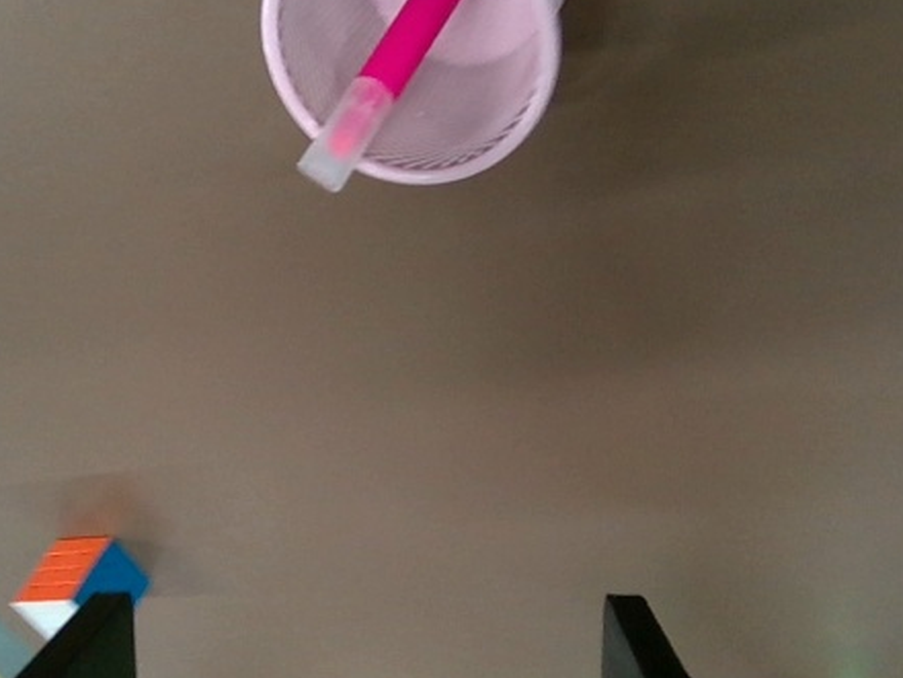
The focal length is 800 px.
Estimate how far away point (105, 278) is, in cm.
45.3
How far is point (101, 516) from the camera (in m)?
0.608
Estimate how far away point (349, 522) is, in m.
0.543
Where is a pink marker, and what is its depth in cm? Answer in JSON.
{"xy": [407, 38], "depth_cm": 25.8}
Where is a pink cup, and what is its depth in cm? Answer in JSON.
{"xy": [273, 13], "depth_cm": 23.7}
